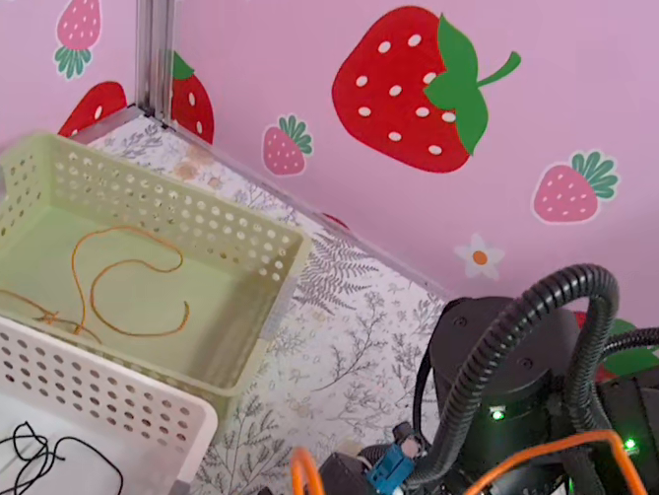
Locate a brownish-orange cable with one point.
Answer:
(86,272)

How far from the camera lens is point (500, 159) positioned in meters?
0.717

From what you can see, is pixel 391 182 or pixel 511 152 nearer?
pixel 511 152

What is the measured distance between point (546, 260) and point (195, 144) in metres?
0.492

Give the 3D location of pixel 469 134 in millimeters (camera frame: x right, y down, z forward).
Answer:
(153, -109, 724)

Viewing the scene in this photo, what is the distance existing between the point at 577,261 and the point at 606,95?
176 mm

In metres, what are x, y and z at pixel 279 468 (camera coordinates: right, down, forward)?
(-0.043, 0.183, 0.562)

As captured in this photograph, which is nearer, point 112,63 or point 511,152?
point 511,152

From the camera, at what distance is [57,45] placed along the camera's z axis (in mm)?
769

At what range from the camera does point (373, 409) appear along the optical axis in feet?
2.060

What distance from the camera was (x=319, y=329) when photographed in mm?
686

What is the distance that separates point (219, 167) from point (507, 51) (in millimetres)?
372

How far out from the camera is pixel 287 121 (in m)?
0.851

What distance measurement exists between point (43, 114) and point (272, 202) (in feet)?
0.898

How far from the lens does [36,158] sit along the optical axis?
0.678 meters

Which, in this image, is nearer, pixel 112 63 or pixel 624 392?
pixel 624 392

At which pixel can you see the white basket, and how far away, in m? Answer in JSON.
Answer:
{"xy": [14, 359], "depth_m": 0.525}

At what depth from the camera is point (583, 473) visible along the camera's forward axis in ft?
1.019

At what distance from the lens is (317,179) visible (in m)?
0.867
